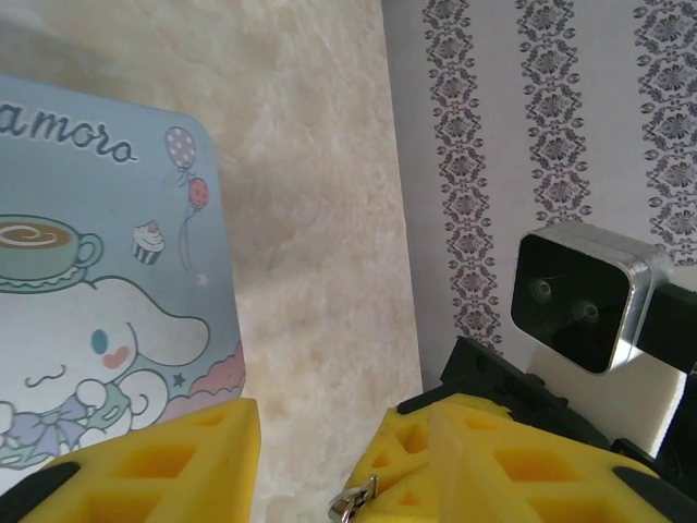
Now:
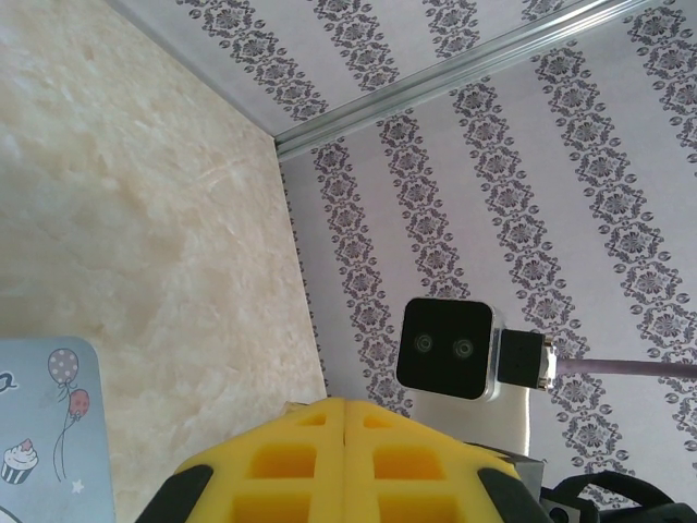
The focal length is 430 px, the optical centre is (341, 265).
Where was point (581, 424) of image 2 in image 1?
hidden
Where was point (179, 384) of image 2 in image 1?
[275, 205]
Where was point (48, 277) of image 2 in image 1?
[144, 61]
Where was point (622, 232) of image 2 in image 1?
out of view
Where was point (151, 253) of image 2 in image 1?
[247, 54]
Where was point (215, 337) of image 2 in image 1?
[308, 162]
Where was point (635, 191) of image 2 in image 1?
out of view
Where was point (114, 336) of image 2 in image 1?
[213, 142]
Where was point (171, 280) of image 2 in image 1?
[267, 90]
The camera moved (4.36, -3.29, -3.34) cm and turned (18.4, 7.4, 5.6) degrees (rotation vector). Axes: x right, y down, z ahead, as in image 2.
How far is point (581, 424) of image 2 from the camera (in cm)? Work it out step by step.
In image 1: hidden, so can't triangulate
Depth by eye: about 58.5 cm
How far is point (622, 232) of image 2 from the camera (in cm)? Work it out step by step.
In image 1: out of view, so can't triangulate
Depth by eye: about 60.3 cm
